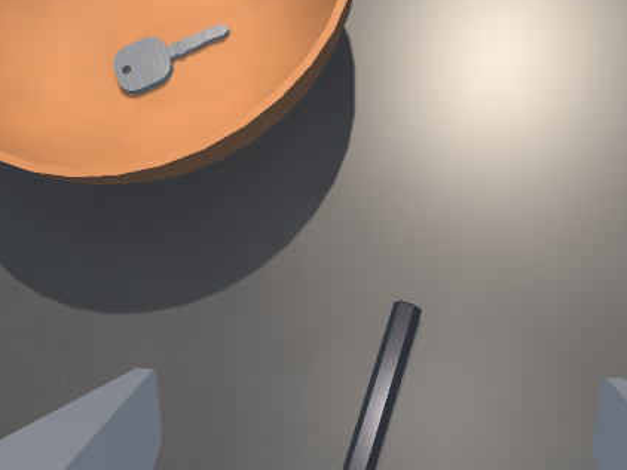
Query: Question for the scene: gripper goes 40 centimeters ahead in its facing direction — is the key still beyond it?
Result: nope
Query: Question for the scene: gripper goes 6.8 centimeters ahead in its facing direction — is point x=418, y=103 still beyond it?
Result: yep
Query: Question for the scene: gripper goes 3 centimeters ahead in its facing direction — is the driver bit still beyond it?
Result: yep
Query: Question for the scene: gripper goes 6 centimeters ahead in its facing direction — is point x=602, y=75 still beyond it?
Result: yep
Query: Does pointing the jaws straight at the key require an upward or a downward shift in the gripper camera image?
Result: Nudge it up.
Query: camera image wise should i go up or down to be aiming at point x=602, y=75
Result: Head up to aim at point x=602, y=75.
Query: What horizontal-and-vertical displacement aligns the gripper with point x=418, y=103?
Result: I'd say 1.8 centimeters right and 3.2 centimeters up.
